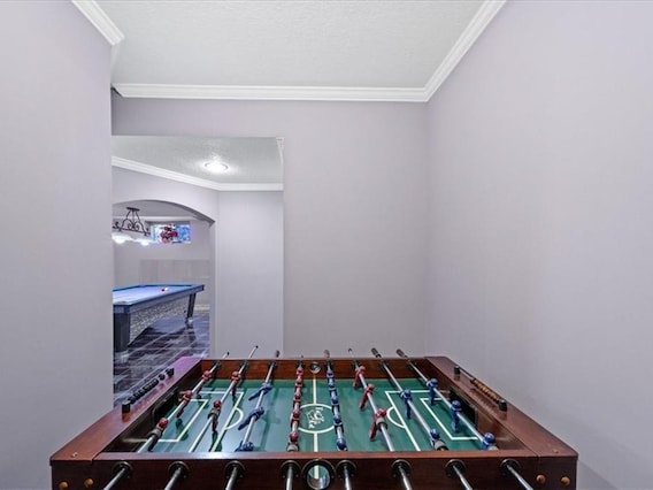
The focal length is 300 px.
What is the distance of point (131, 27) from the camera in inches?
63.4

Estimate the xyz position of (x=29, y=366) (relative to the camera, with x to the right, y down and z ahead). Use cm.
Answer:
(-121, 49, 117)

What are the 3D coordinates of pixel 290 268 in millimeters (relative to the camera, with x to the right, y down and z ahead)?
(-288, 183, 2323)

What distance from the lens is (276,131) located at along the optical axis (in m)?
2.31

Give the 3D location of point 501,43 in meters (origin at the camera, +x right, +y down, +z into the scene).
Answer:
(0.84, -0.97, 1.49)

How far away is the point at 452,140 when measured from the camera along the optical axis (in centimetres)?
199

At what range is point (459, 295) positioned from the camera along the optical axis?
1879mm

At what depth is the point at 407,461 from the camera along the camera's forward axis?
31.8 inches

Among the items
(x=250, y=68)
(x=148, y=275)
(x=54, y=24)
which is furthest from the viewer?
(x=148, y=275)

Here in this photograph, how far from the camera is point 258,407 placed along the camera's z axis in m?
1.15

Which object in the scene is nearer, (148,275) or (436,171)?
(436,171)

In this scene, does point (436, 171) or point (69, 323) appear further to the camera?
point (436, 171)

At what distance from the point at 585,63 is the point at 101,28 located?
2.23 m

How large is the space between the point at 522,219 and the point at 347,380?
1096mm

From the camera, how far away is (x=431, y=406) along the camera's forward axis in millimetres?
1262

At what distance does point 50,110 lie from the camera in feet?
4.27

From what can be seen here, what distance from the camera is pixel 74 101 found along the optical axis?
1.45 m

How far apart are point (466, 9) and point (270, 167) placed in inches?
85.8

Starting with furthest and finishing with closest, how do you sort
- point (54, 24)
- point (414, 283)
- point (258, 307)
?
point (258, 307)
point (414, 283)
point (54, 24)

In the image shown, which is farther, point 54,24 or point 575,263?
point 54,24

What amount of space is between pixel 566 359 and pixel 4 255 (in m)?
2.09

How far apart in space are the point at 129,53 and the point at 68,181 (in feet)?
3.22

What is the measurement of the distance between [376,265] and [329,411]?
1330mm
